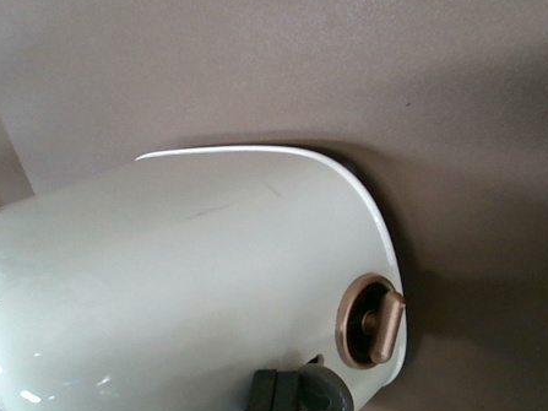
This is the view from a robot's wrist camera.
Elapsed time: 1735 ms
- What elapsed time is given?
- 1735 ms
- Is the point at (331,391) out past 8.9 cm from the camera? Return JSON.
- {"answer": true}
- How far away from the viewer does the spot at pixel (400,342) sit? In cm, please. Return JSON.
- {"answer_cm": 21.2}
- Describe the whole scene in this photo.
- A glossy off-white object with a rounded end lies against a plain brownish surface. Near its end is a copper-coloured round dial with a raised grip, and a dark part shows at the bottom edge of the photo. Soft shadows fall on the surface to the right.
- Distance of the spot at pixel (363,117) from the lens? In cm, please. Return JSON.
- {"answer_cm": 21.1}
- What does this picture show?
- It shows a close view of a shiny off-white appliance-like object with a copper-coloured knob, set against a brownish surface.
